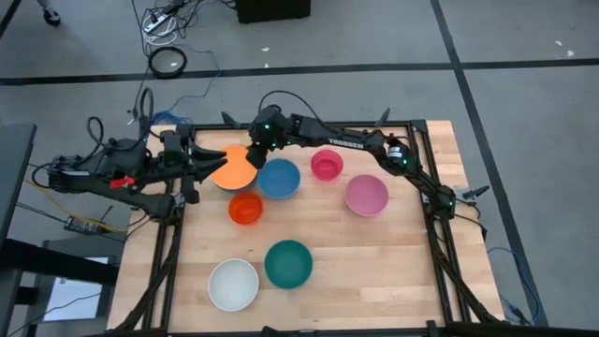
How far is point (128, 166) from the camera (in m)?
0.572
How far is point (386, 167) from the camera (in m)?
0.785
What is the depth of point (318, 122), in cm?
80.1
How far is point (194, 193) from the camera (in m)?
0.614
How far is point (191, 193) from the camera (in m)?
0.612
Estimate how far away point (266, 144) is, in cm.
90.1
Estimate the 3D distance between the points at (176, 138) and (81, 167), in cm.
24.5
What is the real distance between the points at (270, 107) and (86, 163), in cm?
45.0
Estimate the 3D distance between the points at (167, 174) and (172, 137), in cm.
8.7
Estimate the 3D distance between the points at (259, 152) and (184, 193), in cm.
31.8
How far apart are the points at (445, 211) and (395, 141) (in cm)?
29.6
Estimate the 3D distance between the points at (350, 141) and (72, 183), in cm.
73.6
